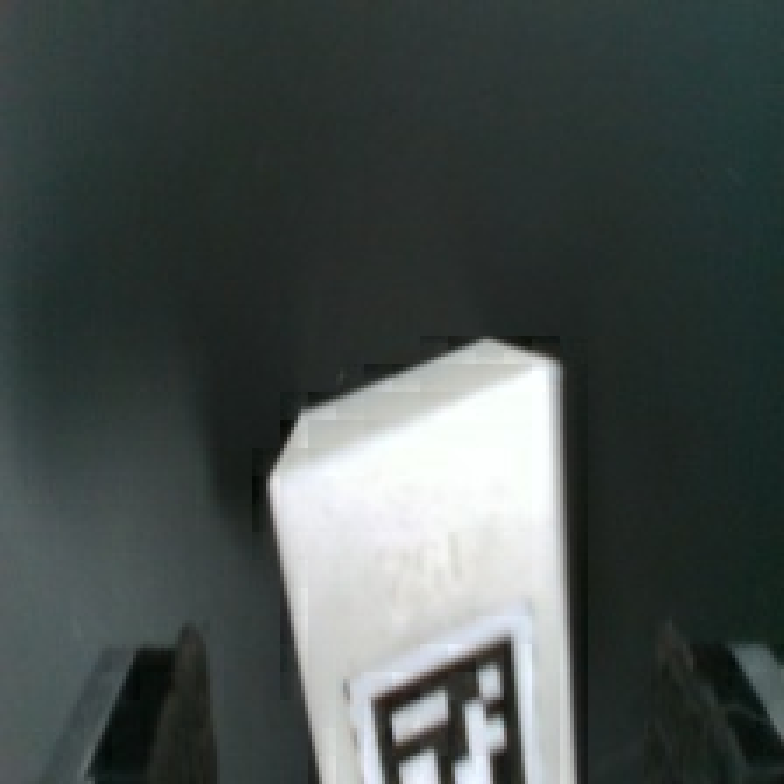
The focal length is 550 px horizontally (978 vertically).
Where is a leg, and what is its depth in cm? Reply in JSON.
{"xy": [428, 561], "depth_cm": 7.1}
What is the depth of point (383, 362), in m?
0.10
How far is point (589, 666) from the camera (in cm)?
12.0
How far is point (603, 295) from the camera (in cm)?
10.2
